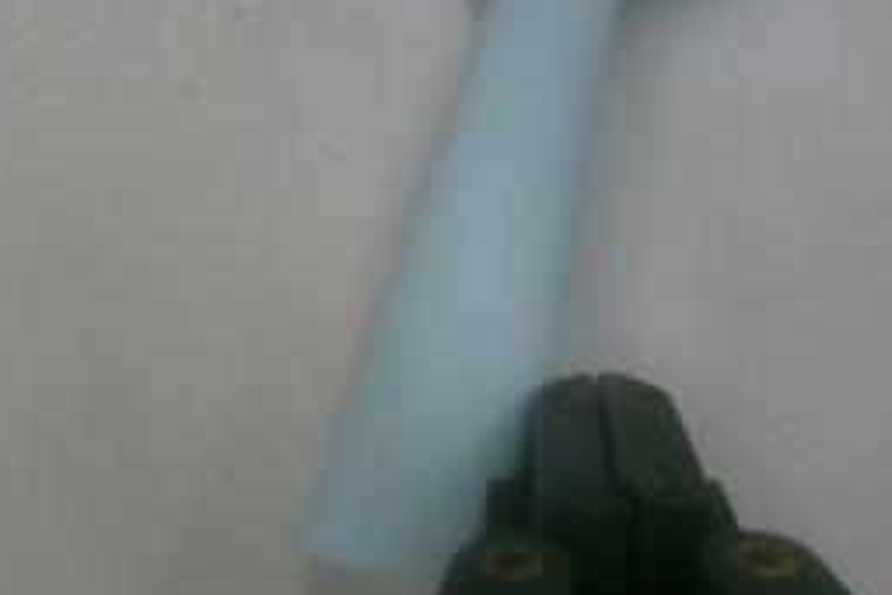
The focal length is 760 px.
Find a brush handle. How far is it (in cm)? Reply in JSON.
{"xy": [459, 358], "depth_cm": 9.0}
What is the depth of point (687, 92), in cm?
13.8
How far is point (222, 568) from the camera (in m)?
0.118
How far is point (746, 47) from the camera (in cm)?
14.1
